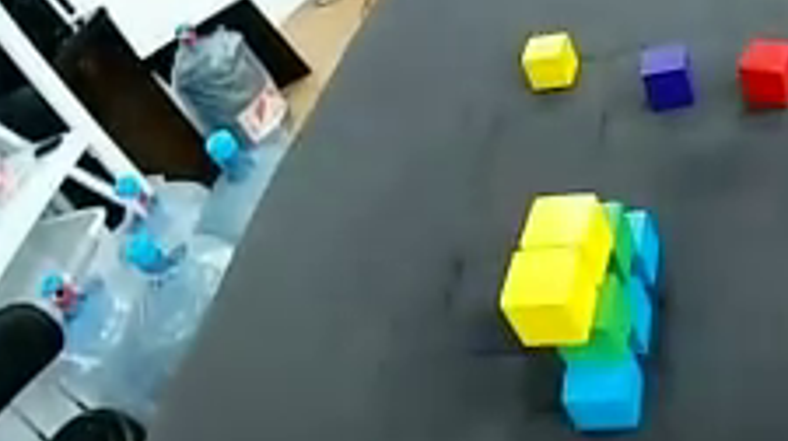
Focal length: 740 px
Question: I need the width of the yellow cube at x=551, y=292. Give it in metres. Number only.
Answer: 0.040

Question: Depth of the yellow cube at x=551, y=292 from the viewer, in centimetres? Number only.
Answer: 30.3

